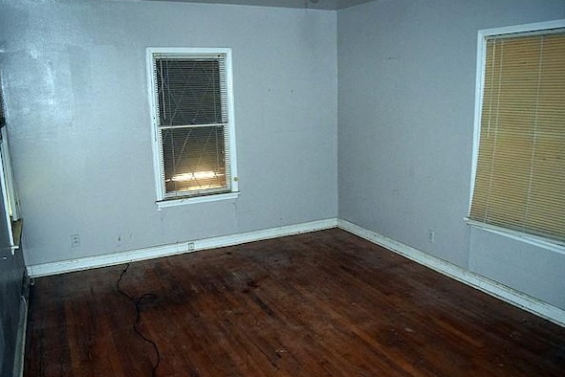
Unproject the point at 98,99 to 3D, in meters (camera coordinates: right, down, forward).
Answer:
(-1.73, -0.83, 4.42)

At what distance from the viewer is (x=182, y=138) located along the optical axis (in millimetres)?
4847

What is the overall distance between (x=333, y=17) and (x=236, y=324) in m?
3.61

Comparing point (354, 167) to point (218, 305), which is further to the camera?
point (354, 167)

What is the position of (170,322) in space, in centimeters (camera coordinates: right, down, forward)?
(-84, 101, 350)

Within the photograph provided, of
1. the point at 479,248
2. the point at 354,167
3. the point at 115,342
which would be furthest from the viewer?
the point at 354,167

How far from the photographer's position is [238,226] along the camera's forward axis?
17.1 feet

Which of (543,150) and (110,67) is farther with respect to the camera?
(110,67)

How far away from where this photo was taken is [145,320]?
355 cm

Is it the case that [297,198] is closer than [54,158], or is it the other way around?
[54,158]

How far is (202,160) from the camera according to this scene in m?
4.98

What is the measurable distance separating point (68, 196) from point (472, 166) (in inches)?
144

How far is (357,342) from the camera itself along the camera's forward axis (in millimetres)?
3160

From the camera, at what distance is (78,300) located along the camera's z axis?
390 centimetres

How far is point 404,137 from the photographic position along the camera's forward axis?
453 centimetres

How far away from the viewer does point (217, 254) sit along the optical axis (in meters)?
4.94

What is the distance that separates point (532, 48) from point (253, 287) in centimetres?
286

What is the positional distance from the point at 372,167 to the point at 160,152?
2240mm

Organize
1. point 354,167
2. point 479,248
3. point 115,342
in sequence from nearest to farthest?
1. point 115,342
2. point 479,248
3. point 354,167

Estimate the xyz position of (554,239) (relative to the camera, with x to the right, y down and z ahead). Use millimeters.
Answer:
(1919, 360, 3244)

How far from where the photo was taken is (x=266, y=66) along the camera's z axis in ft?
16.6

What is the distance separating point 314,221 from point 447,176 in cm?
196

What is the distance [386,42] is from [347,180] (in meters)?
1.63
